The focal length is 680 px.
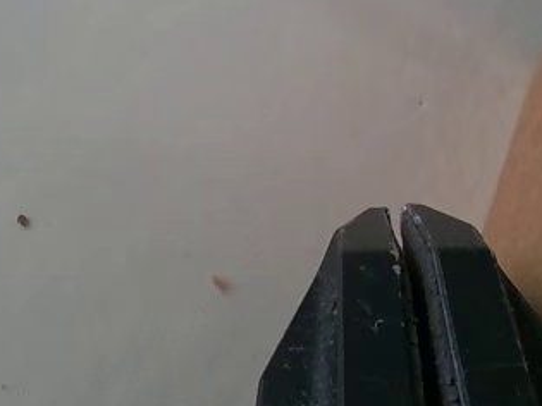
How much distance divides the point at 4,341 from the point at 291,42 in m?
0.079

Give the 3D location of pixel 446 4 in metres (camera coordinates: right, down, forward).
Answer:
(0.042, -0.048, 0.159)

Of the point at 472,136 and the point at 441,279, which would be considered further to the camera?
the point at 472,136

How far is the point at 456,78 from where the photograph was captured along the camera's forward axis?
0.145m

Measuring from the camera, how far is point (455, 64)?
0.148 meters

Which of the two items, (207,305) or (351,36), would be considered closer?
(207,305)

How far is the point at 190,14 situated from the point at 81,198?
47 mm

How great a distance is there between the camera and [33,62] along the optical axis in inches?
4.59

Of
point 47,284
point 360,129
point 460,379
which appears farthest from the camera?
point 360,129

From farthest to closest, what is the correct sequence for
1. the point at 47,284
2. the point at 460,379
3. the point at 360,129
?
the point at 360,129 → the point at 47,284 → the point at 460,379

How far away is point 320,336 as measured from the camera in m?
0.069

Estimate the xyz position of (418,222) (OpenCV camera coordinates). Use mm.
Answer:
(19, 2, 85)

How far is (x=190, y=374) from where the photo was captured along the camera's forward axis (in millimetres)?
96

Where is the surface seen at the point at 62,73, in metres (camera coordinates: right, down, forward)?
(-0.035, -0.022, 0.117)

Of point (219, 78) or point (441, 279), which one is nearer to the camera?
point (441, 279)

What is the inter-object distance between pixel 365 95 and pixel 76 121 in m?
0.056

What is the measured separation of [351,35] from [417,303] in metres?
0.085

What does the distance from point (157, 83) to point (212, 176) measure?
2.1cm

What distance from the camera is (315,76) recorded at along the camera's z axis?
0.442 ft

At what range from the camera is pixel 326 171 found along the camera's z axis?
0.123 metres

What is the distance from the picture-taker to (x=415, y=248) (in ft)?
0.268

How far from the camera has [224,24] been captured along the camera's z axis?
13.5 centimetres

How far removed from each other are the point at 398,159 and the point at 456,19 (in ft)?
0.163
